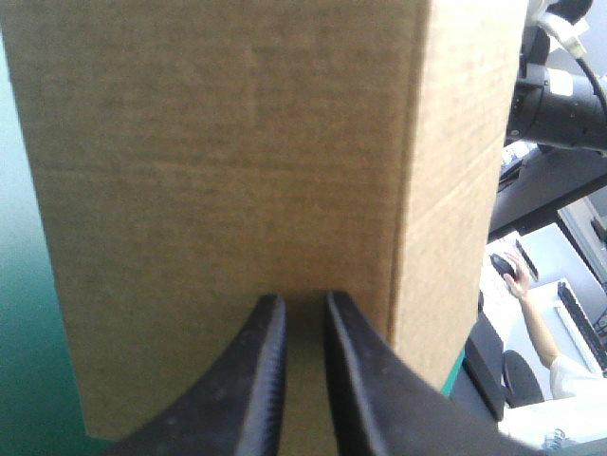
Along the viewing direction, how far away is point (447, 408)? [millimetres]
roughly 69 millimetres
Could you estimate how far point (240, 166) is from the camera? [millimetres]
roughly 114 millimetres
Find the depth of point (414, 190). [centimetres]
roughly 10.9 centimetres
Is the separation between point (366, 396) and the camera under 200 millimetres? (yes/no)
yes
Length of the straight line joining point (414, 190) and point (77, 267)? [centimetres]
roughly 9.8 centimetres
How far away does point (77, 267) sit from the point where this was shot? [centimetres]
roughly 13.8 centimetres
